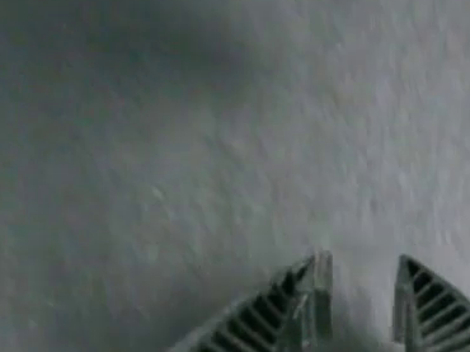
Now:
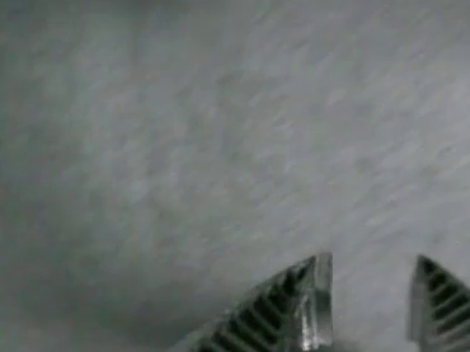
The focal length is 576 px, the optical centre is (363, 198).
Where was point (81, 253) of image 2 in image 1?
[139, 194]
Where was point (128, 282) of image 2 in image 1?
[191, 235]
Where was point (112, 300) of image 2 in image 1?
[168, 257]
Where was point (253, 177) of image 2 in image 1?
[358, 106]
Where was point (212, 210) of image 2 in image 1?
[304, 146]
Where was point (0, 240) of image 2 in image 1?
[43, 172]
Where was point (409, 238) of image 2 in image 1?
out of view
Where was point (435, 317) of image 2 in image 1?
on the gripper
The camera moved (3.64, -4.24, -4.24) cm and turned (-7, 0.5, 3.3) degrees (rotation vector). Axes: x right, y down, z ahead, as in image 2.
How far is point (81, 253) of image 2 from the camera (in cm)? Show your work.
Match in image 1: (139, 194)
Lens distortion: small
Corrected for the turn = (139, 194) rotated by (7, -0.5, -3.3) degrees = (130, 136)
Disparity in y = 136 − 253 = -117 px
Pixels from centre = 136 − 198 = -62 px
Depth = (focal length × move down − pixels from centre × move ahead) ÷ disparity = (576 × (-4.24) − (-62) × (-4.24)) ÷ (-117) = (-2442.24 − 262.88) ÷ (-117) = -2705.12 ÷ (-117) = 23.1 cm
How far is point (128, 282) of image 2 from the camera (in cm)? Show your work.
Match in image 1: (191, 235)
Lens distortion: small
Corrected for the turn = (191, 235) rotated by (7, -0.5, -3.3) degrees = (186, 175)
Disparity in y = 175 − 282 = -107 px
Pixels from centre = 175 − 198 = -23 px
Depth = (focal length × move down − pixels from centre × move ahead) ÷ disparity = (576 × (-4.24) − (-23) × (-4.24)) ÷ (-107) = (-2442.24 − 97.52) ÷ (-107) = -2539.76 ÷ (-107) = 23.7 cm
